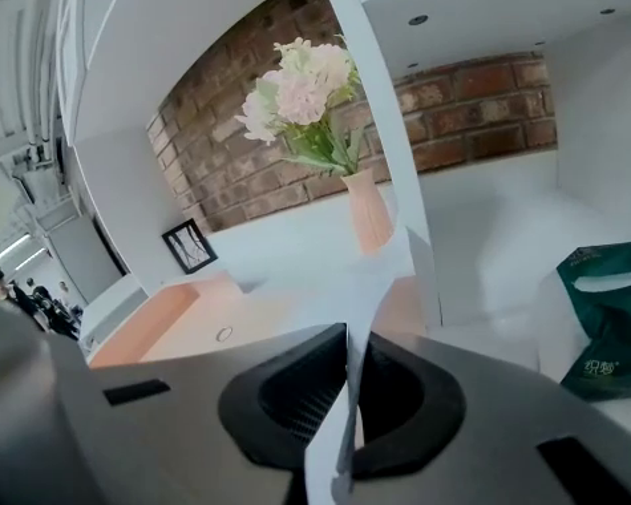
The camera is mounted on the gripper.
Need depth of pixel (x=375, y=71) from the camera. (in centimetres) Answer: About 7.4 centimetres.
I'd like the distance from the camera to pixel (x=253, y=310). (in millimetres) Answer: About 317 millimetres.
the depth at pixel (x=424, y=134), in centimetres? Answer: About 30.2 centimetres.
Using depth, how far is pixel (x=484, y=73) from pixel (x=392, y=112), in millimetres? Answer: About 358 millimetres.
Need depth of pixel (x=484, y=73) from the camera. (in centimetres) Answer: About 18.7 centimetres.
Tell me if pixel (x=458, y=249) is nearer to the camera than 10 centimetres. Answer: No.
